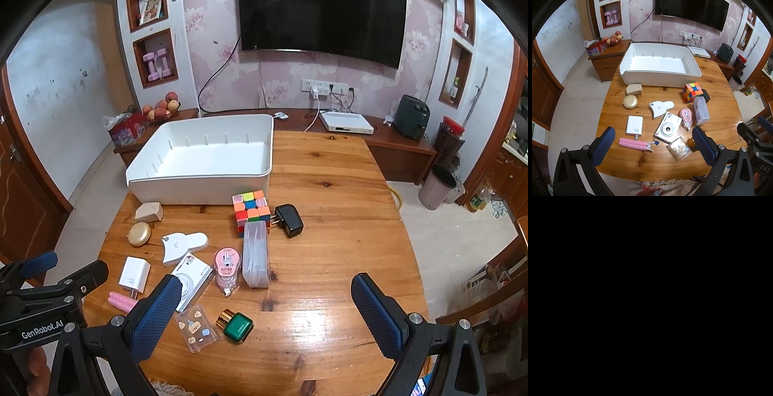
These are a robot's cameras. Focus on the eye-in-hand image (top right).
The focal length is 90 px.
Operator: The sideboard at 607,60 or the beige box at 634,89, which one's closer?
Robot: The beige box.
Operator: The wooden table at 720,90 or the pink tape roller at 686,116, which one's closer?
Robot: The pink tape roller.
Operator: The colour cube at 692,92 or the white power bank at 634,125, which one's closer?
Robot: The white power bank.
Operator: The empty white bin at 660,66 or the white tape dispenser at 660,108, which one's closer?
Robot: The white tape dispenser.
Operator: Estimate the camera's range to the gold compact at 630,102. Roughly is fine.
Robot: 31 cm.
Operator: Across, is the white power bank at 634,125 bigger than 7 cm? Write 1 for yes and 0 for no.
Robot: 0
